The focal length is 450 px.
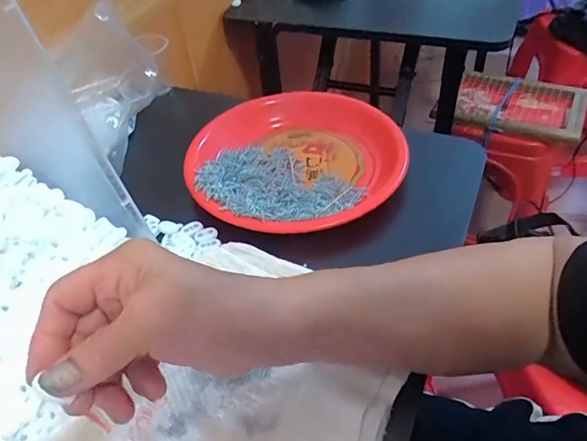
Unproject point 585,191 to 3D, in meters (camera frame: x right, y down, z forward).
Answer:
(0.898, -0.088, 1.400)

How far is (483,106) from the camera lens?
43.77 inches

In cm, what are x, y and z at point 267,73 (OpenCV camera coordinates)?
(-4.9, -27.8, 86.0)

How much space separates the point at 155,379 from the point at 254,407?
0.272 feet

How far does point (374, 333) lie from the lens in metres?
0.266

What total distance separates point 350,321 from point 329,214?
0.183m

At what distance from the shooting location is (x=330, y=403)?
0.982 ft

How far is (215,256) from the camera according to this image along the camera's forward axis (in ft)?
1.313

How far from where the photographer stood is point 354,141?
1.710 ft

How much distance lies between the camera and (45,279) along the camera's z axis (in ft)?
1.145

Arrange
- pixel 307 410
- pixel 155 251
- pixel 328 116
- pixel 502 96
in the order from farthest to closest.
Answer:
pixel 502 96 → pixel 328 116 → pixel 307 410 → pixel 155 251

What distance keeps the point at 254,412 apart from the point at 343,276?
4.47 inches

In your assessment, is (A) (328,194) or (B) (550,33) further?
(B) (550,33)

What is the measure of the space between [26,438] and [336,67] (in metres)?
1.643

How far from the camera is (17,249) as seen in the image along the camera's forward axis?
0.352 metres

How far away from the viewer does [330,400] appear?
11.83 inches

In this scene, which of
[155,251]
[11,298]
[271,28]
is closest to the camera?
[155,251]

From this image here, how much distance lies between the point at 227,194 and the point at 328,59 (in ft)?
1.688

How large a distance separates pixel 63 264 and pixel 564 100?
1168 mm

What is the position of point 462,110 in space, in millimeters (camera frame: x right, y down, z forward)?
(408, -266, 1100)

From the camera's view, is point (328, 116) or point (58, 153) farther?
point (328, 116)

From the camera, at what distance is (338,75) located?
177.4 centimetres

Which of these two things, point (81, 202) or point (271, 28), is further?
point (271, 28)
